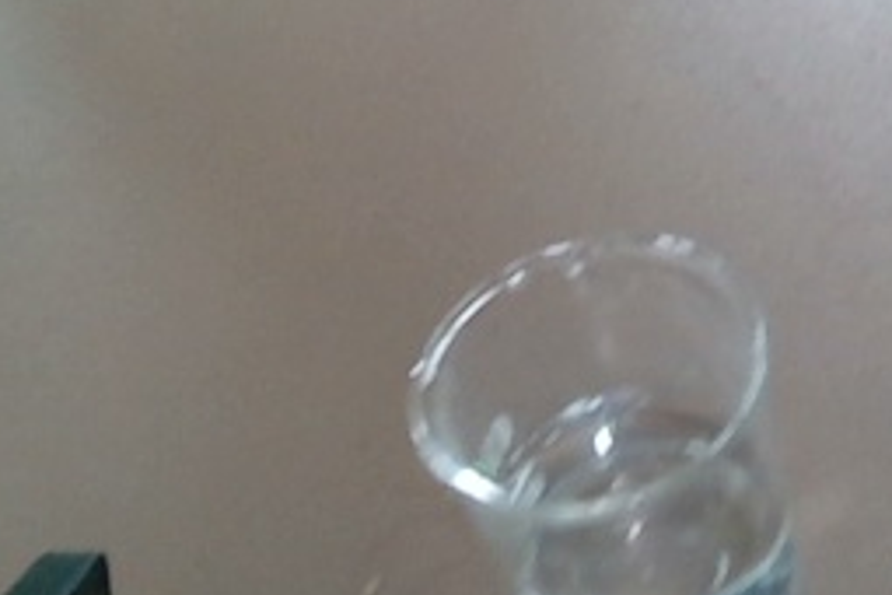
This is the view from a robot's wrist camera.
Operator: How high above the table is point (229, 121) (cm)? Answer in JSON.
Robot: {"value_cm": 0.0}
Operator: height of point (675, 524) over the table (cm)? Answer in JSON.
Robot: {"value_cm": 2.8}
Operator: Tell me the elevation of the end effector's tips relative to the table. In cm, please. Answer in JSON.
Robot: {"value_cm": 5.3}
